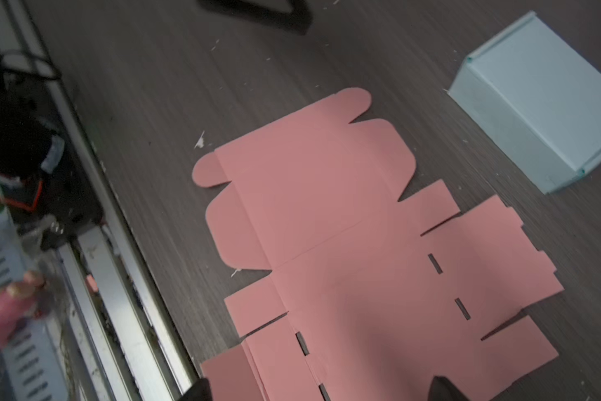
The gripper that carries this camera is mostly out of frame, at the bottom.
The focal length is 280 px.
Check whether the blank located at column 352, row 240 sits less than 4 inches away from the jaw tips. Return JSON.

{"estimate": false}

